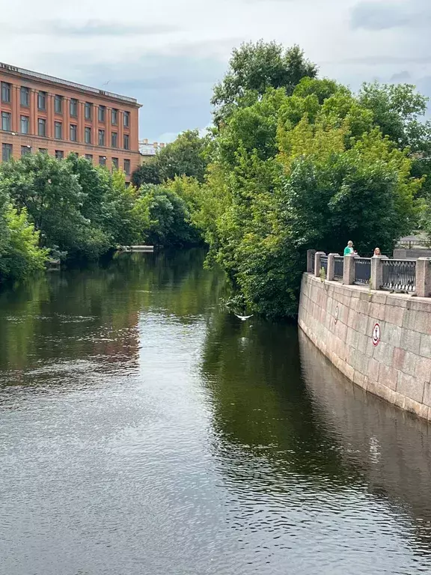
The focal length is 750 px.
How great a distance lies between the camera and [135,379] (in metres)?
20.6

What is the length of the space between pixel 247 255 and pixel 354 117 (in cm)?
1444

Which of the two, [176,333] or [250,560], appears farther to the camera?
[176,333]

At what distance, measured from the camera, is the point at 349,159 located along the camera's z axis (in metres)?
30.0

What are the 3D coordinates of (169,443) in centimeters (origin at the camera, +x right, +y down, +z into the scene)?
(-91, 309, 1490)

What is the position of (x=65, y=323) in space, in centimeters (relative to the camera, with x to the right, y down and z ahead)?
(-611, 148, 3064)

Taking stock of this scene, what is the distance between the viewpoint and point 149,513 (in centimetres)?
1156

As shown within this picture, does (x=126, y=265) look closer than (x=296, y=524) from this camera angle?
No

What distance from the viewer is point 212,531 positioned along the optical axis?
10977 mm

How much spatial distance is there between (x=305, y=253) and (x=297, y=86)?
22885mm

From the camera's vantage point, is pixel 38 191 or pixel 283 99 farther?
pixel 38 191

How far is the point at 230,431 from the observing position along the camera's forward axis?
15.9 meters

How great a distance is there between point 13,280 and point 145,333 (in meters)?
23.5

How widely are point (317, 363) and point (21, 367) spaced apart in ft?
28.9

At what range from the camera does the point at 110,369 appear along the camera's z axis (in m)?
21.9

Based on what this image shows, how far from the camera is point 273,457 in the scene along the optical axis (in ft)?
46.7

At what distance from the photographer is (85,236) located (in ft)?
207

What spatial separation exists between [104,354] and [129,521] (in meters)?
13.2

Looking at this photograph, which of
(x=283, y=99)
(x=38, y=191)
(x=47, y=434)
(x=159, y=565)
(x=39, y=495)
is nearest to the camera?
(x=159, y=565)

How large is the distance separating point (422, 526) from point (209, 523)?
10.3ft

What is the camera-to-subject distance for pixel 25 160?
204 feet

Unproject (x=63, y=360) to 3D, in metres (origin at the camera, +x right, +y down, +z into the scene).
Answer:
(-4.63, 2.23, 23.00)

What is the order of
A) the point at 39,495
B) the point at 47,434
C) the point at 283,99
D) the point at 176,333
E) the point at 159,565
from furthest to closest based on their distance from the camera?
the point at 283,99, the point at 176,333, the point at 47,434, the point at 39,495, the point at 159,565
